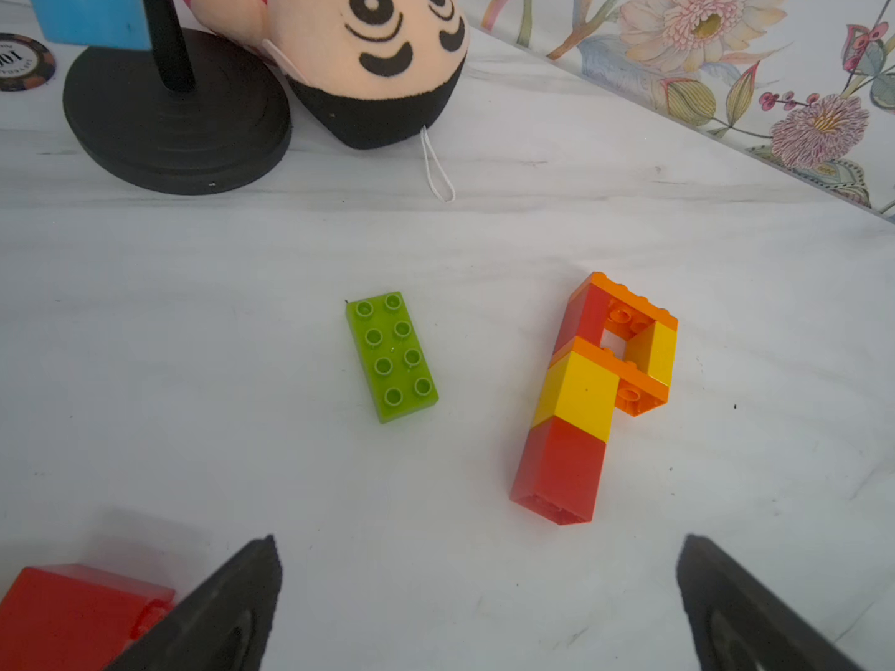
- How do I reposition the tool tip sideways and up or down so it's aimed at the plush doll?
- left by 2.4 inches, then up by 4.7 inches
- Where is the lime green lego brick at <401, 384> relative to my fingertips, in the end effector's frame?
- left by 1.6 inches, then down by 1.4 inches, then forward by 4.7 inches
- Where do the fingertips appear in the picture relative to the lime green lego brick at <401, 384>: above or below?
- below
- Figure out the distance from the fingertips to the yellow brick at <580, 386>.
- ~5.6 inches
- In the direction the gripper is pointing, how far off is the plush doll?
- ~7.6 inches
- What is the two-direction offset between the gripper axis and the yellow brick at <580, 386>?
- right by 2.1 inches, then down by 1.6 inches
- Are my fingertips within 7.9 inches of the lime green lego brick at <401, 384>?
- yes
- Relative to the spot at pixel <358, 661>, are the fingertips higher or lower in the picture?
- higher
